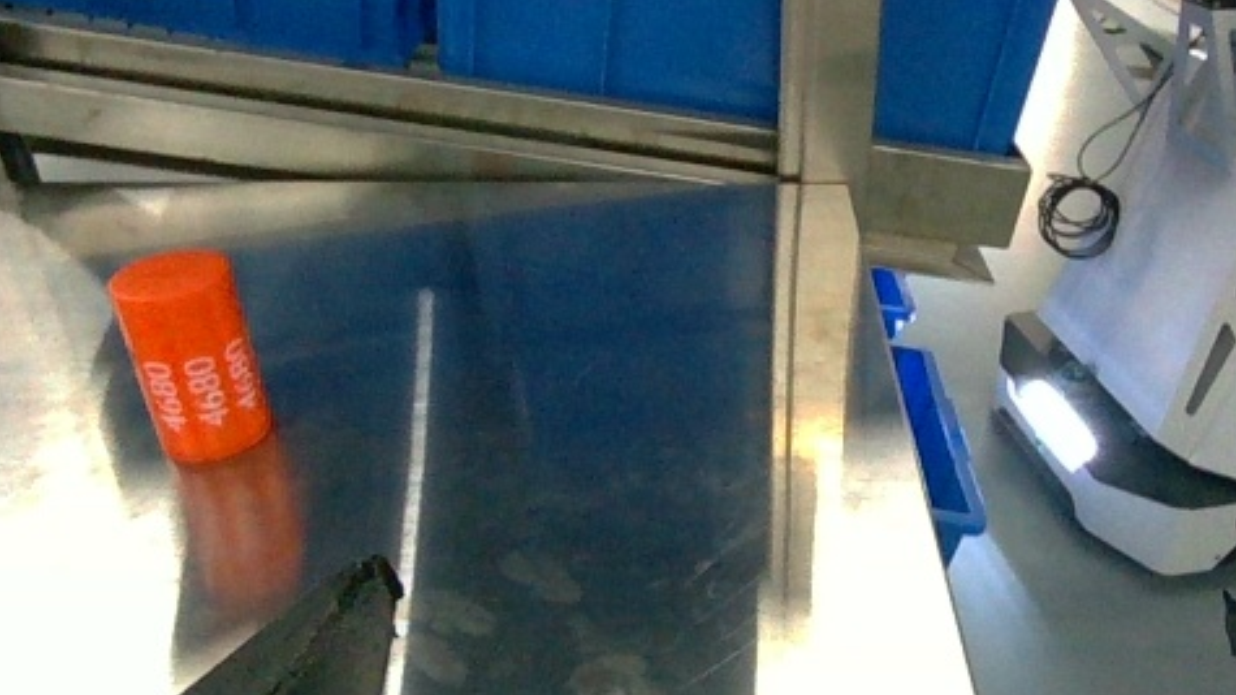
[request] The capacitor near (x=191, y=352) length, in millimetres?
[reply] 94
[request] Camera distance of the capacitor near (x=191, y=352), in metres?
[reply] 0.433
